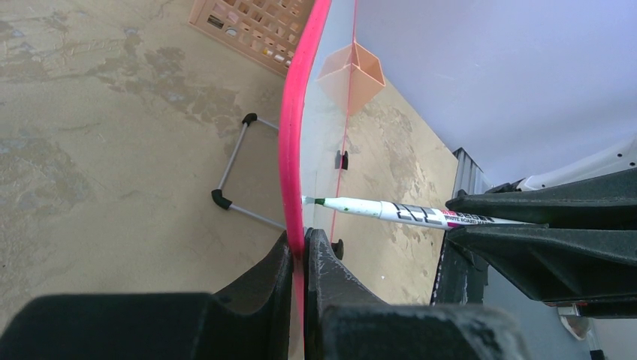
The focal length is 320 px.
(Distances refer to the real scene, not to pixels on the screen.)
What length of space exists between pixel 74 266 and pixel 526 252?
1.029 feet

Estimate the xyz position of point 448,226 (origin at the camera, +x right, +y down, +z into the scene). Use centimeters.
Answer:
(6.7, 2.3, 17.1)

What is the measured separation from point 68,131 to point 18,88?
53 millimetres

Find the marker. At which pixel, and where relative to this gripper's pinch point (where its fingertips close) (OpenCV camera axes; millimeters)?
(406, 212), offset (51, -10, 20)

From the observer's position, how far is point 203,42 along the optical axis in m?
0.466

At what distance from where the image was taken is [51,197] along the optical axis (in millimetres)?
261

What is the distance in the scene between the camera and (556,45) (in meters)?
0.697

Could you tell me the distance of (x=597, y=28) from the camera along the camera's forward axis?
0.654 meters

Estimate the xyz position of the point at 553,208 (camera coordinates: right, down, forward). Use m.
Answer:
(0.118, 0.013, 0.164)

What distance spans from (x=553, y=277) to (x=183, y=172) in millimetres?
332

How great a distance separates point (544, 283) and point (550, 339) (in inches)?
26.27

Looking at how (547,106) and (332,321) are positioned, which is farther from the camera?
(547,106)

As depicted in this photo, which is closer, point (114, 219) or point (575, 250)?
point (575, 250)

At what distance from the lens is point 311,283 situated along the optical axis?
8.8 centimetres

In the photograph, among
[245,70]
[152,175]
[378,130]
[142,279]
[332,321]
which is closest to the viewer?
[332,321]

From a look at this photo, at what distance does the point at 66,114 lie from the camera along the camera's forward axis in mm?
299

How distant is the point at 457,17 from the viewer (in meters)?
0.750

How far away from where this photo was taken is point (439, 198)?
2.298ft
